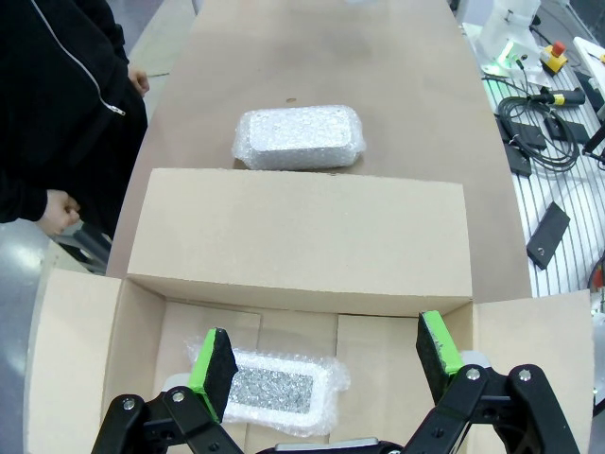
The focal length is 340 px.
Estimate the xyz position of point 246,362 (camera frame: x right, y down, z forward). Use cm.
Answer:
(-5.7, 13.4, 33.1)

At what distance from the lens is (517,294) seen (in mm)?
397

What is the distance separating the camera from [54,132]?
460 mm

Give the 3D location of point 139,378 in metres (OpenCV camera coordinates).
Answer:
(-0.184, 0.167, 0.332)

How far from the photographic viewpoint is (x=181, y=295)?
1.219 ft

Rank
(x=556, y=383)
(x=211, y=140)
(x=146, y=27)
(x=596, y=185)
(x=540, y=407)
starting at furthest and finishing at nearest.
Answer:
(x=146, y=27) → (x=596, y=185) → (x=211, y=140) → (x=556, y=383) → (x=540, y=407)

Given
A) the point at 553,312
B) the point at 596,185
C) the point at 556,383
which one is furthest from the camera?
the point at 596,185

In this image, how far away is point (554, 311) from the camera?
25.7cm

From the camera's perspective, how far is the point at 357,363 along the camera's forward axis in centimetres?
36.9

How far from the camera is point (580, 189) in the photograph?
612mm

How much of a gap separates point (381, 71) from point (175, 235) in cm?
45.2

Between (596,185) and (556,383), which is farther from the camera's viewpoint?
(596,185)

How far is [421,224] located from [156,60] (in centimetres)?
229.4

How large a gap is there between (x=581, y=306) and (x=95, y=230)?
1255 millimetres

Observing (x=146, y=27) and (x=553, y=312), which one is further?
(x=146, y=27)

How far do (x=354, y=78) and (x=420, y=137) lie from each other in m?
0.159

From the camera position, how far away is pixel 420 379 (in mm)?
358

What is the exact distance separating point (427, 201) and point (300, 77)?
347 millimetres

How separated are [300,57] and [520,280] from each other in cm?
51.8

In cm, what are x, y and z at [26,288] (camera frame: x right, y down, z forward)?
(-148.6, 31.0, 140.2)

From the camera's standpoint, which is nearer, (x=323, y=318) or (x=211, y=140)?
(x=323, y=318)

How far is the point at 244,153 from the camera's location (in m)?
0.436

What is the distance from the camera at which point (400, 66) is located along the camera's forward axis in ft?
1.825
